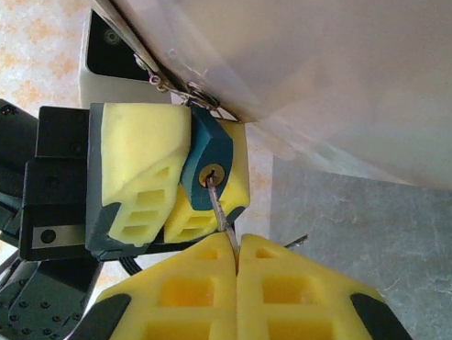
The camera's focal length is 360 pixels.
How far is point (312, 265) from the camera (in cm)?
7.4
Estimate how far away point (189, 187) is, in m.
0.106
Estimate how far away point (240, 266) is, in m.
0.073
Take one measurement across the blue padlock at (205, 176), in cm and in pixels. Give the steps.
True size ≈ 2.9 cm
Edges: (200, 209), (214, 119)
Size in pixels = √((214 − 200)² + (209 − 119)²) = 91 px
